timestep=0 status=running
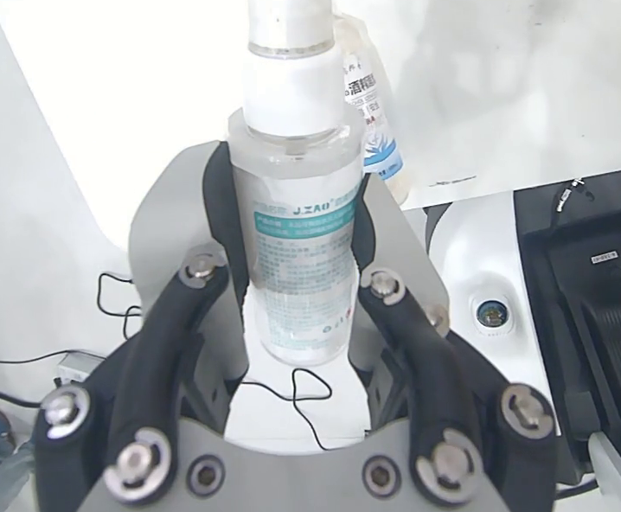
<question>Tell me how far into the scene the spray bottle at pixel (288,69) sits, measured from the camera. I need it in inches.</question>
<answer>Approximately 3.6 inches</answer>
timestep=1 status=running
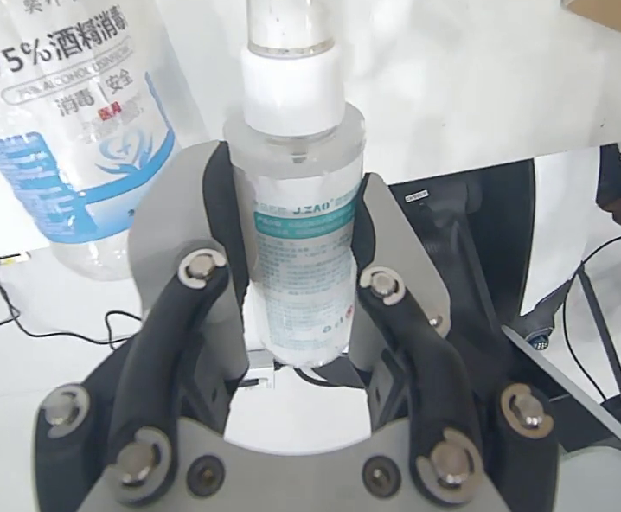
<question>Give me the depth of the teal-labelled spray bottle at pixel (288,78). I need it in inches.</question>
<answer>Approximately 3.7 inches</answer>
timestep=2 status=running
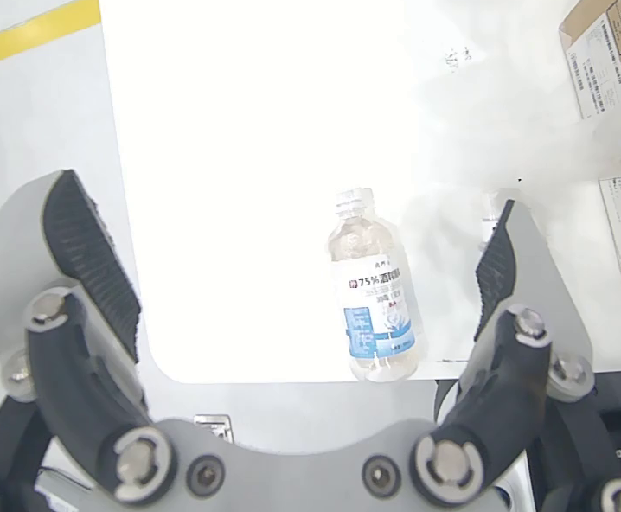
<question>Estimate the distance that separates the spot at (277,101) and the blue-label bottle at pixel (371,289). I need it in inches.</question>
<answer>Approximately 8.9 inches</answer>
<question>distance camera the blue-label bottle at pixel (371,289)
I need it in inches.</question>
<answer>Approximately 15.1 inches</answer>
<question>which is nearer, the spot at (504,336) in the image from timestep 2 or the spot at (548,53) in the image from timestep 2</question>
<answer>The spot at (504,336) in the image from timestep 2</answer>
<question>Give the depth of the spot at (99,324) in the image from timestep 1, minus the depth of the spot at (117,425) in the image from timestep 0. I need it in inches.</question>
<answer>43.1 inches</answer>
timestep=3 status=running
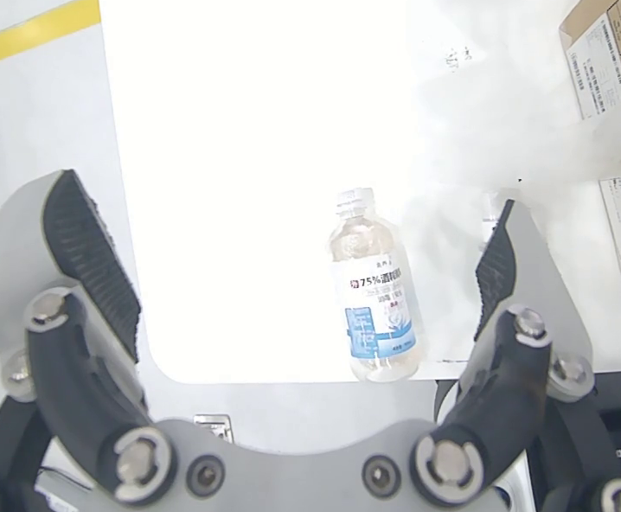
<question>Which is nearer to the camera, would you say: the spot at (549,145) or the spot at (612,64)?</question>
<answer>The spot at (612,64)</answer>
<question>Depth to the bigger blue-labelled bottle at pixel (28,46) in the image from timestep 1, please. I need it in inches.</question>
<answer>Approximately 4.2 inches</answer>
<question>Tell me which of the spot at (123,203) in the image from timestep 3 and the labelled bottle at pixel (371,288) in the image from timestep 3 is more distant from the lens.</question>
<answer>The spot at (123,203) in the image from timestep 3</answer>
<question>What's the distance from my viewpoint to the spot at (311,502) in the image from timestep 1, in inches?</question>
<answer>Approximately 2.5 inches</answer>
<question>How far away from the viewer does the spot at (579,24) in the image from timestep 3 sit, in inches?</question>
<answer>Approximately 12.0 inches</answer>
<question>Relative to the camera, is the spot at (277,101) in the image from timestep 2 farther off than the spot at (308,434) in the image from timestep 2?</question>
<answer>No</answer>
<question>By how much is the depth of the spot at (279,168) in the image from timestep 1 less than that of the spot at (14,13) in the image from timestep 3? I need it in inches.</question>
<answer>45.0 inches</answer>
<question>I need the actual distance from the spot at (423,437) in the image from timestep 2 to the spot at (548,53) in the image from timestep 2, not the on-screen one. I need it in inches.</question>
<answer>Approximately 16.3 inches</answer>
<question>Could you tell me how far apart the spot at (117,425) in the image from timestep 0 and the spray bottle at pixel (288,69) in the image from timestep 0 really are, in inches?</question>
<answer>Approximately 3.1 inches</answer>
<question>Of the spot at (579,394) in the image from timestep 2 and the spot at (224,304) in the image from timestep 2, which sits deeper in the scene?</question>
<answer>The spot at (224,304) in the image from timestep 2</answer>
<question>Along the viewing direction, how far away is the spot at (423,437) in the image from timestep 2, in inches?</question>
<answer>Approximately 2.7 inches</answer>
